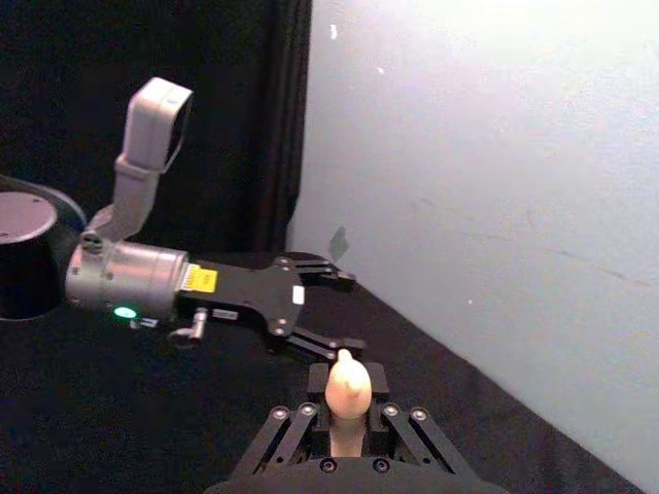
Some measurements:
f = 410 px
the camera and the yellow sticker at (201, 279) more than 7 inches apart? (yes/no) Yes.
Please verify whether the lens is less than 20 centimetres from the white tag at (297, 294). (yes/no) No.
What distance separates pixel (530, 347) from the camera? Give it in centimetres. Approx. 45.9 centimetres.
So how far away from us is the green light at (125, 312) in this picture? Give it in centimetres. Approx. 30.3 centimetres.
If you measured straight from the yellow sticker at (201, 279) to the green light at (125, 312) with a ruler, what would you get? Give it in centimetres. Approx. 6.0 centimetres.
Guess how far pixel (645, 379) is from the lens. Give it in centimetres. Approx. 36.3 centimetres.
